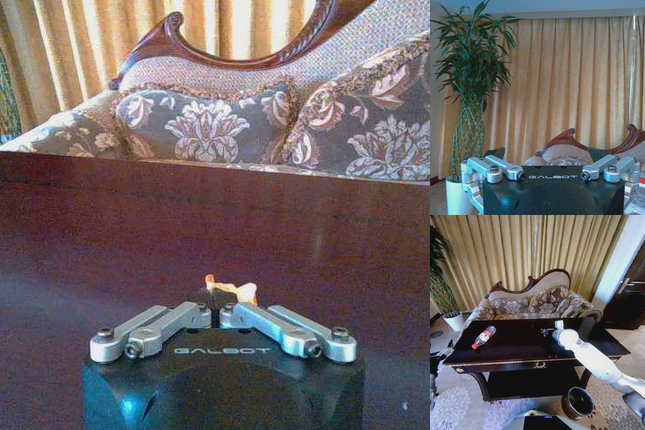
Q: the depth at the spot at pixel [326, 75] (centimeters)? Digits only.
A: 130.8
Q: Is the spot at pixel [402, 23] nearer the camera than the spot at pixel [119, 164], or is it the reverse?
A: spot at pixel [119, 164]
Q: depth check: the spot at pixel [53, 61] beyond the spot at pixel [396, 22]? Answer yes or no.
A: Yes.
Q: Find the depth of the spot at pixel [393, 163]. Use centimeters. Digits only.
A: 113.8
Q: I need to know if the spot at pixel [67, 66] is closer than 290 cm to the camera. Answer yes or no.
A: Yes.
